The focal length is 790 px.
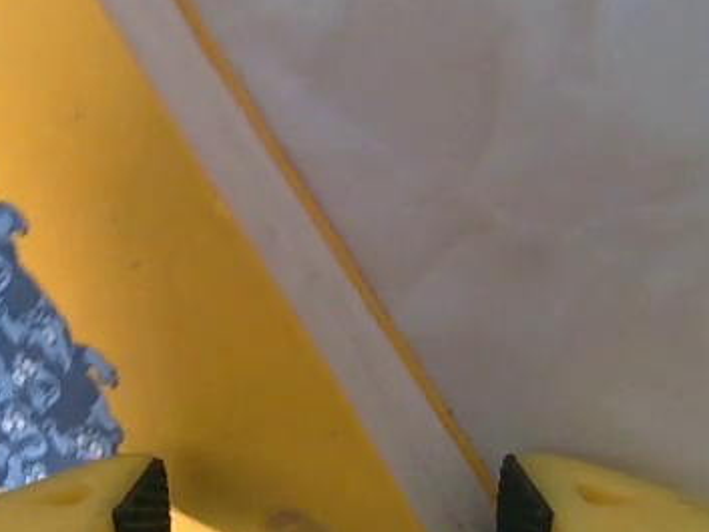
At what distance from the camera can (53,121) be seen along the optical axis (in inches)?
3.67

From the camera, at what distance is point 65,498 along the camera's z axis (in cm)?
8.1

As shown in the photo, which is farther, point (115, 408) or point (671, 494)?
point (115, 408)

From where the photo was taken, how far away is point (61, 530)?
73 millimetres

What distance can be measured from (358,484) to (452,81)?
0.049 meters

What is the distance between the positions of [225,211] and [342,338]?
0.066 ft

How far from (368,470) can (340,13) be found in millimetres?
53

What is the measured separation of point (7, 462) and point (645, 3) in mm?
105

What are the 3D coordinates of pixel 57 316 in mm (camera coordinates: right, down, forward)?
(-39, 7, 104)

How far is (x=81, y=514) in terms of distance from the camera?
0.076m

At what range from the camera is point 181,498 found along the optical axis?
10.8cm

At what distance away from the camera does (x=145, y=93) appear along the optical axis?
0.288ft

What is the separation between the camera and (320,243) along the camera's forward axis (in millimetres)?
94

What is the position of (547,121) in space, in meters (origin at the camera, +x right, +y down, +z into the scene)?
(0.020, -0.015, 0.082)

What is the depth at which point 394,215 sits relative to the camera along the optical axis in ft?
0.302

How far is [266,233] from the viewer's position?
0.299 feet

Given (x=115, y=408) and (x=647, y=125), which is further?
(x=115, y=408)

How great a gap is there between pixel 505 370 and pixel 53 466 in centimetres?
6.5

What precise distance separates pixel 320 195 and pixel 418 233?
0.50 inches

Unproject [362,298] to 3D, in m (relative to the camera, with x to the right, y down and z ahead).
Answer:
(0.001, 0.004, 0.095)
